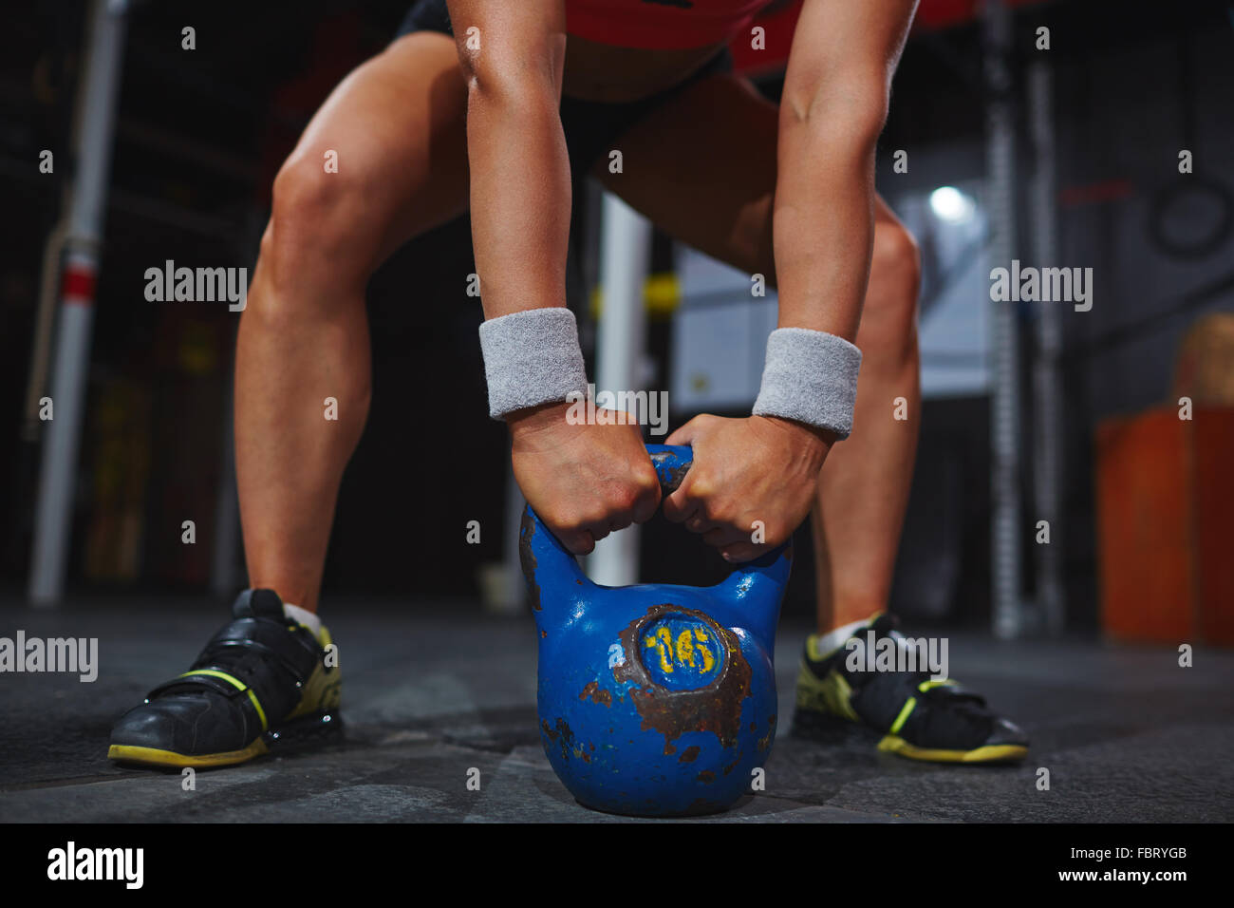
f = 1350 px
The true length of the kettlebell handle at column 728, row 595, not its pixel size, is 206 mm.
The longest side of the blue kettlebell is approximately 267 mm.
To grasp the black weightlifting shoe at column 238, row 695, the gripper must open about 105 mm.
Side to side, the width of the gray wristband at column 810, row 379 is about 92 mm.
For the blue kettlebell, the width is 174 mm.
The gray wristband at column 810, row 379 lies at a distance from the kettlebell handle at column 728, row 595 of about 180 mm.
